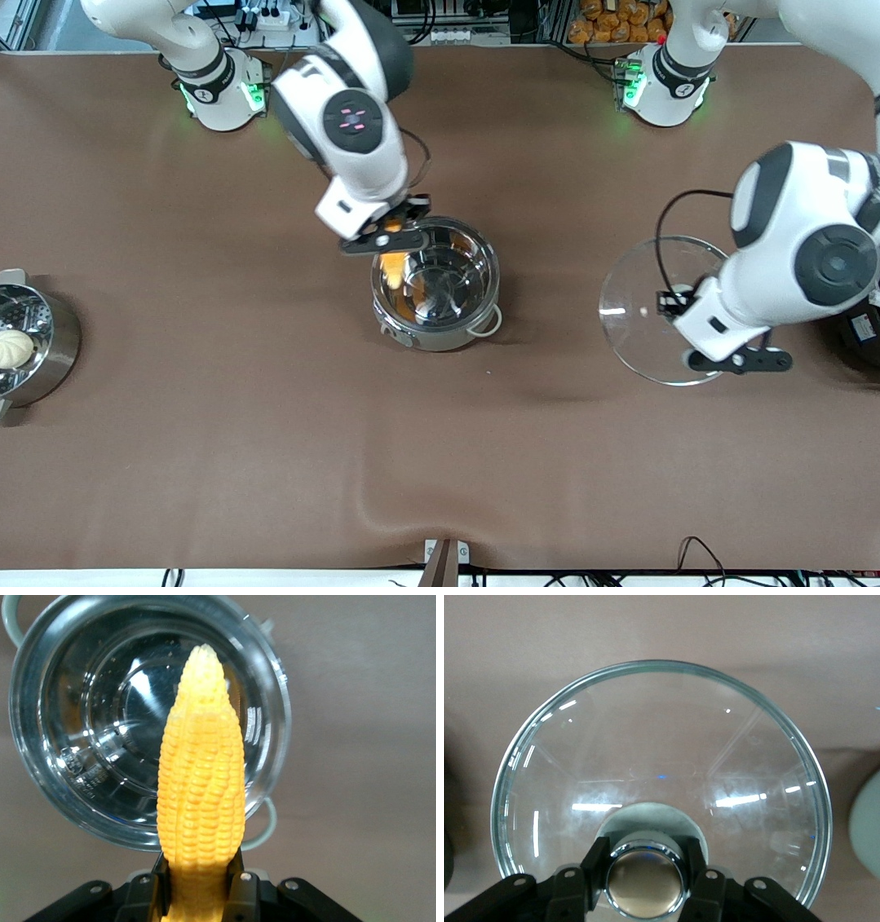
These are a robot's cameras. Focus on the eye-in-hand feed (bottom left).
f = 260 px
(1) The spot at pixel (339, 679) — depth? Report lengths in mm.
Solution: 331 mm
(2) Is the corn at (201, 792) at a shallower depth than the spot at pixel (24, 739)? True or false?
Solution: True
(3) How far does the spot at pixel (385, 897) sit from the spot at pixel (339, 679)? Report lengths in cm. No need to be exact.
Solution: 36 cm
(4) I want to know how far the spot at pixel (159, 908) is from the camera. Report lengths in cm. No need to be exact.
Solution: 11 cm
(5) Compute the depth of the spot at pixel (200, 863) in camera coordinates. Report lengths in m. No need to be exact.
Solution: 0.12 m
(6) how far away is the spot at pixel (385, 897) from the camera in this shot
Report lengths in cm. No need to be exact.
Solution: 43 cm
